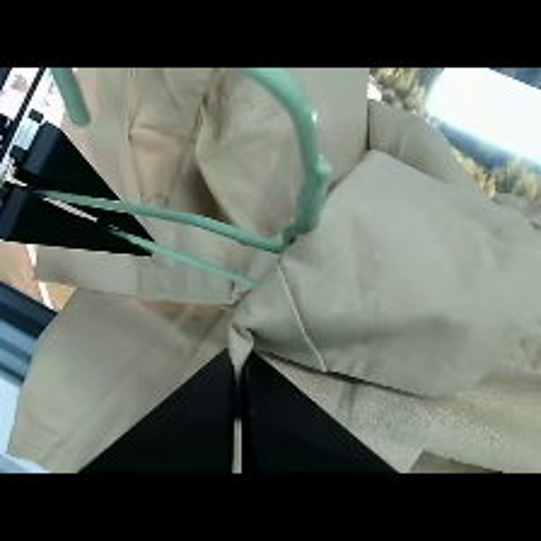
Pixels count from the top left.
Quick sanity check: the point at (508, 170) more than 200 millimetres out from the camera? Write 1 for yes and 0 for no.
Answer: 1
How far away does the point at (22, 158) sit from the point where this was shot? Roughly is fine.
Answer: Around 24 centimetres.
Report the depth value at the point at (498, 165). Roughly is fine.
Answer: Around 43 centimetres.
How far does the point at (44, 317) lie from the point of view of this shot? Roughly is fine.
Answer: It's roughly 51 centimetres from the lens.
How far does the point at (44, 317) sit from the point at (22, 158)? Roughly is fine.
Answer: The distance is about 30 centimetres.
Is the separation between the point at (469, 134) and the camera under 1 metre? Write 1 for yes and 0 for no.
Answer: 1
